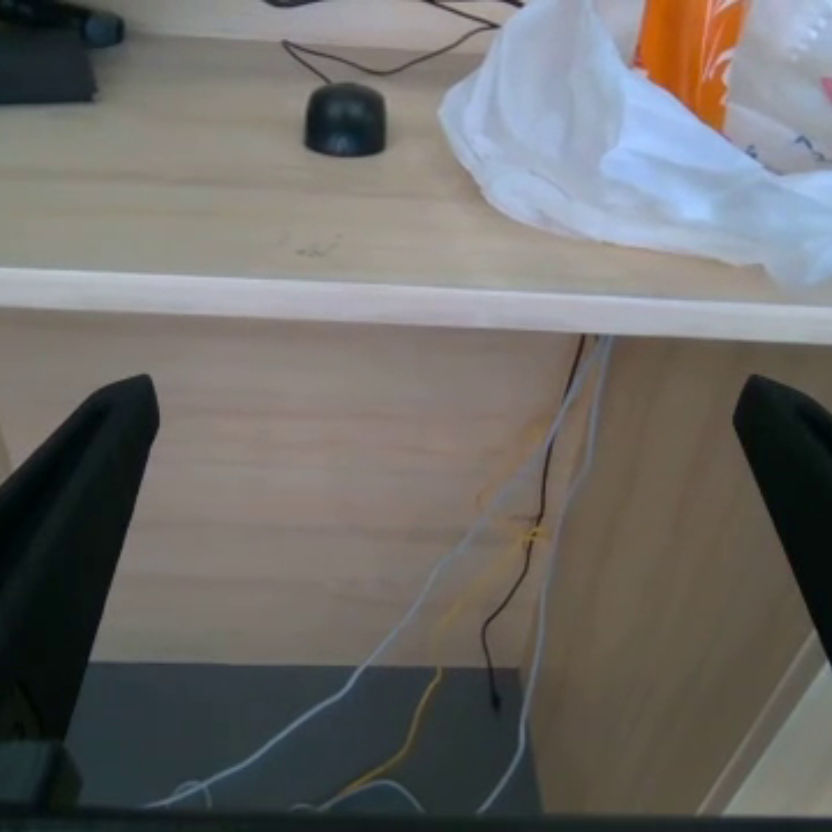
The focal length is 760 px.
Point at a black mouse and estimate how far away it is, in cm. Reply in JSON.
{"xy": [343, 114], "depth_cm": 45.8}
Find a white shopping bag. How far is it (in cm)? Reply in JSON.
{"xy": [816, 195], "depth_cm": 31.5}
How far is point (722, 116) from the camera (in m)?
0.452
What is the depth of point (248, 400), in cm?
93.3
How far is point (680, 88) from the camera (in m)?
0.437
